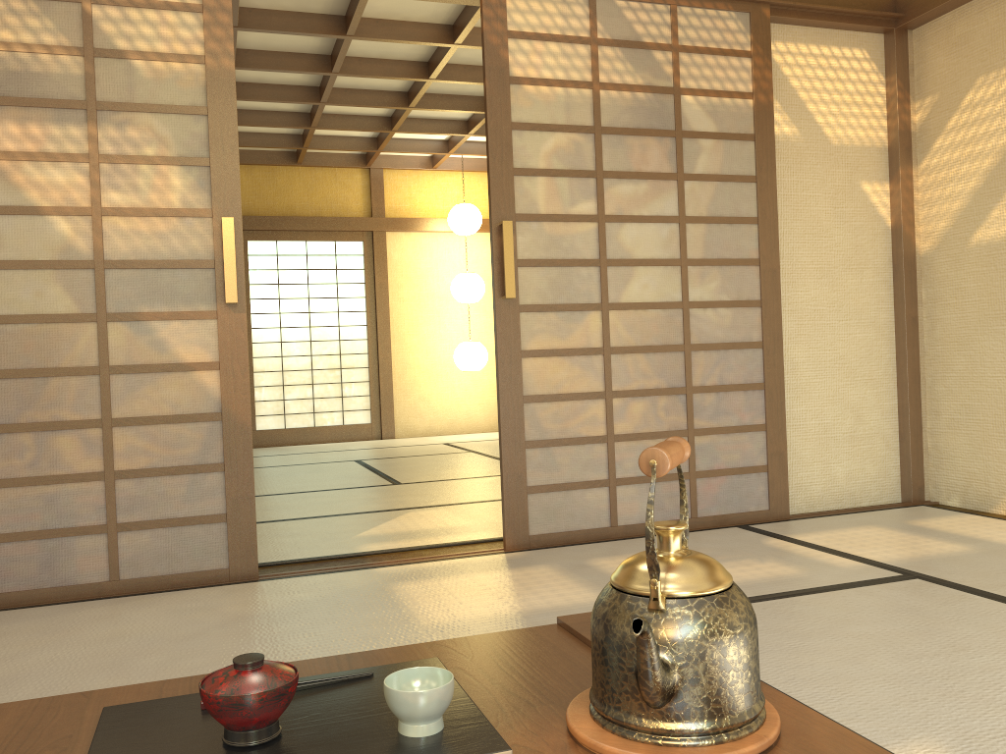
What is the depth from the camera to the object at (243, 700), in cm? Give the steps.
Edges: (199, 686), (297, 686)
Actual span across the line of sight: about 10.2 cm
Span in the image = 297 - 199 = 98 px
Focal length: about 870 px
Distance from the camera = focal length * actual span / span in the image = 870 * 10.2 / 98 = 90.6 cm
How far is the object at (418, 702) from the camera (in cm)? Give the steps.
Edges: (418, 666), (418, 737)
Actual span across the line of sight: about 7.4 cm
Span in the image = 737 - 666 = 71 px
Distance from the camera = focal length * actual span / span in the image = 870 * 7.4 / 71 = 90.7 cm
